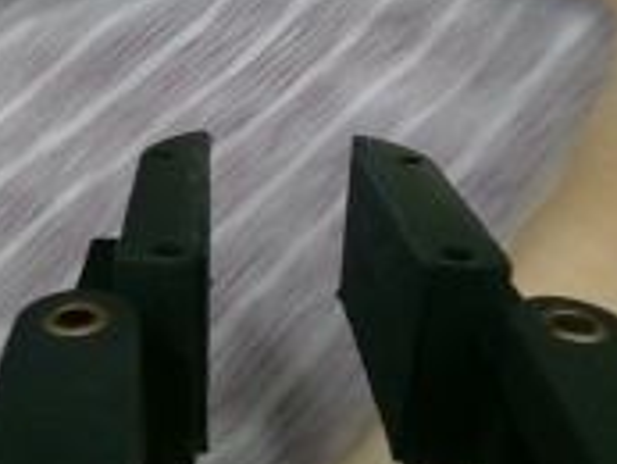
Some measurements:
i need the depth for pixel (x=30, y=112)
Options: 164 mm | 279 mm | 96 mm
164 mm

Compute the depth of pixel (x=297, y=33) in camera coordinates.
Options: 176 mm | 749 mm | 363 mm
176 mm

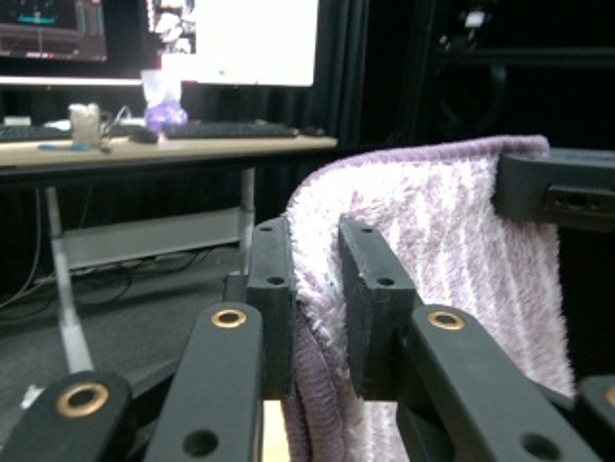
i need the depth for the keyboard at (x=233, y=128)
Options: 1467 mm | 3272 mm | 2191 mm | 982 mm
1467 mm

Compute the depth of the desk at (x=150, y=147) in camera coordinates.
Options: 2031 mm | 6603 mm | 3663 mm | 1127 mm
1127 mm

